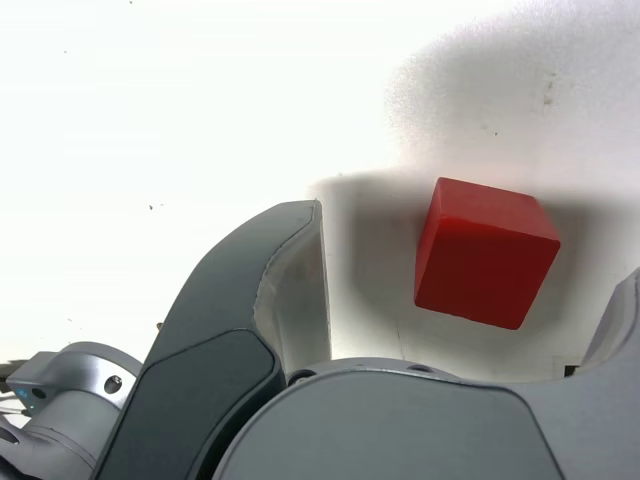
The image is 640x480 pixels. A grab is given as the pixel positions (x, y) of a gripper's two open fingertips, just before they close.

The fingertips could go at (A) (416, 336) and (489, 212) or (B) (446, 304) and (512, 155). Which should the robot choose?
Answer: B

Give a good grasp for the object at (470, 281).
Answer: [[368, 261], [561, 290]]

